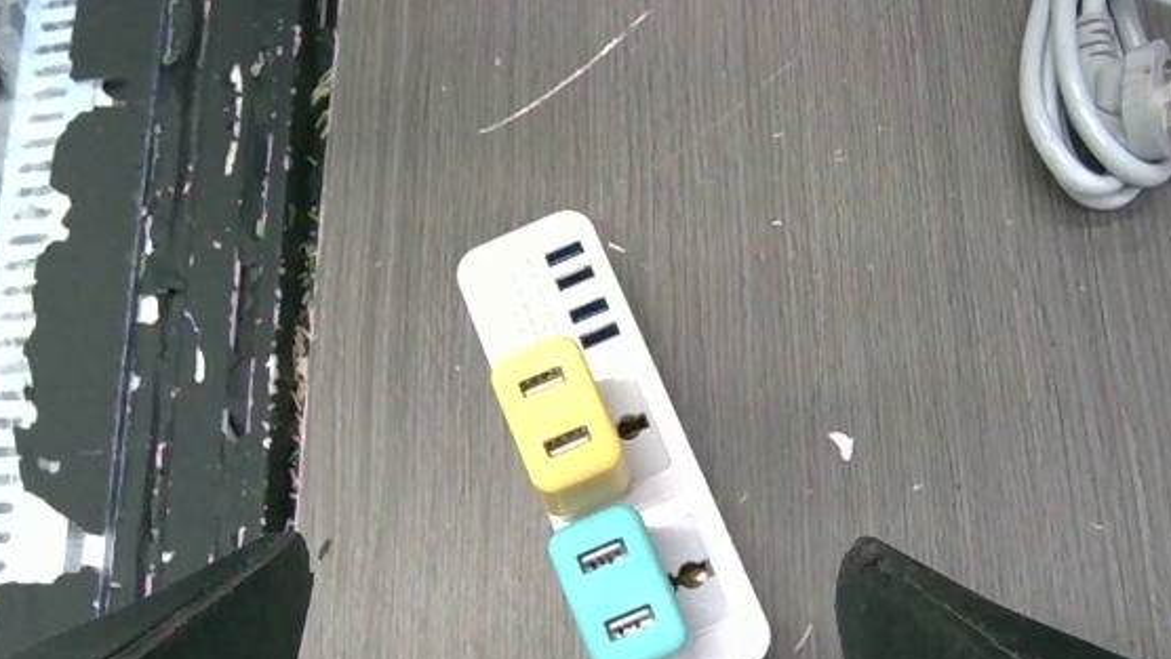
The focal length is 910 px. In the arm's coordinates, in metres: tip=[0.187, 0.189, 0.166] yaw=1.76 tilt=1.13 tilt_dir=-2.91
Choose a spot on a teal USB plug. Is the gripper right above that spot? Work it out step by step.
Teal USB plug: at (603, 552)
Spot straight below the gripper: (603, 600)
Gap right in the picture: about 0.000 m
Gap up in the picture: about 0.012 m
Picture right, in the arm's axes = (cos(yaw), sin(yaw)) = (cos(1.76), sin(1.76)) = (-0.188, 0.982)
Picture up, in the arm's axes = (-sin(yaw), cos(yaw)) = (-0.982, -0.188)
Move = gap right * picture right + gap up * picture up = 0.000 * (-0.188, 0.982) + 0.012 * (-0.982, -0.188) = (-0.012, -0.002) m
New position = tip + move = (0.187, 0.189) + (-0.012, -0.002) = (0.175, 0.187) m
Distance to move = sqrt((-0.012)^2 + (-0.002)^2) = 0.012 m
Lined up (within 0.02 m)? 0.012 < 0.02, so yes
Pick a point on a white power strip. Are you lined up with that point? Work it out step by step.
White power strip: at (536, 278)
Spot straight below the gripper: (603, 600)
Gap right in the picture: about -0.024 m
Gap up in the picture: about 0.108 m
Picture right, in the arm's axes = (cos(yaw), sin(yaw)) = (cos(1.76), sin(1.76)) = (-0.188, 0.982)
Picture up, in the arm's axes = (-sin(yaw), cos(yaw)) = (-0.982, -0.188)
Move = gap right * picture right + gap up * picture up = -0.024 * (-0.188, 0.982) + 0.108 * (-0.982, -0.188) = (-0.102, -0.044) m
New position = tip + move = (0.187, 0.189) + (-0.102, -0.044) = (0.085, 0.145) m
Distance to move = sqrt((-0.102)^2 + (-0.044)^2) = 0.111 m
Lined up (within 0.02 m)? 0.111 >= 0.02, so no
